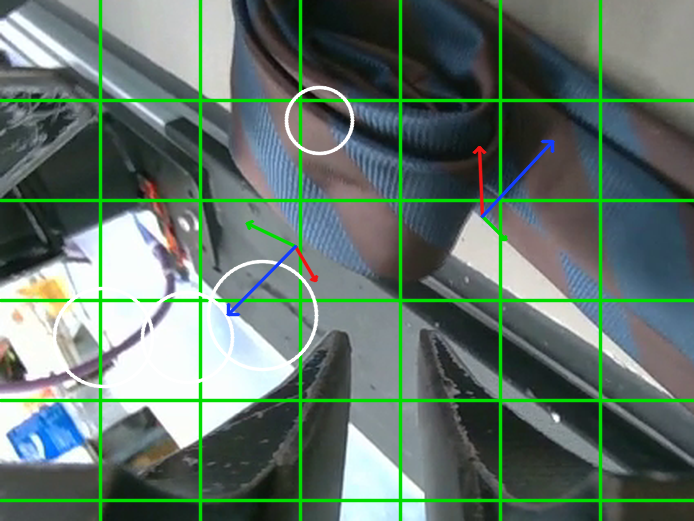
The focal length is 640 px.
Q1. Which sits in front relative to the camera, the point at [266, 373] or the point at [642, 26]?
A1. Going with the point at [642, 26].

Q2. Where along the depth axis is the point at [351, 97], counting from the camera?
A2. I'd say 0.141 m.

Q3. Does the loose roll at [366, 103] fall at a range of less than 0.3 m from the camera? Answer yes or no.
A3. yes

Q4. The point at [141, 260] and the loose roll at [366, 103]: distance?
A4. Best guess: 0.471 m.

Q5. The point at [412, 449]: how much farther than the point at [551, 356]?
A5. By about 0.088 m.

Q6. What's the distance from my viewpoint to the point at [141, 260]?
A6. Close to 0.573 m.

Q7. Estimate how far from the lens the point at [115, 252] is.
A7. Its depth is about 0.640 m.

